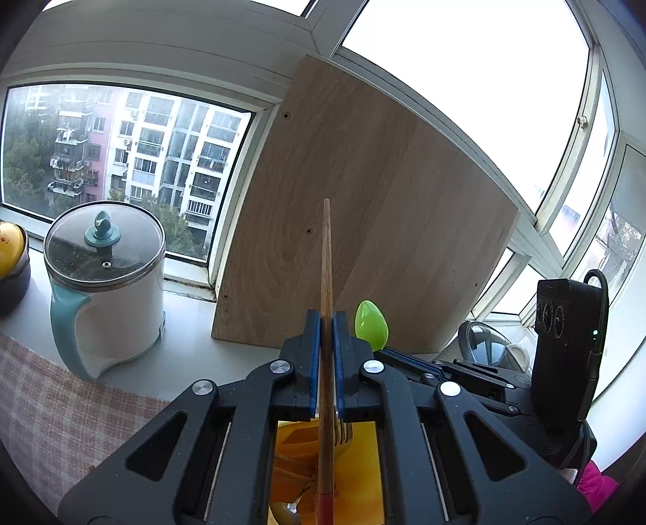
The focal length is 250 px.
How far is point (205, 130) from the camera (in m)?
0.31
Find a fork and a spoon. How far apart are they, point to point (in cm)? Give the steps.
Fork: pixel (343, 432), depth ≈ 17.3 cm
Spoon: pixel (372, 325), depth ≈ 17.8 cm
Gap in the image plane ≈ 10.1 cm
Depth gap = 17.8 - 17.3 = 0.5 cm
Distance = sqrt(gap in the image plane^2 + depth gap^2) = sqrt(10.1^2 + 0.5^2) = 10.1 cm
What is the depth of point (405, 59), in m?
0.32
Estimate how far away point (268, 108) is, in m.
0.28
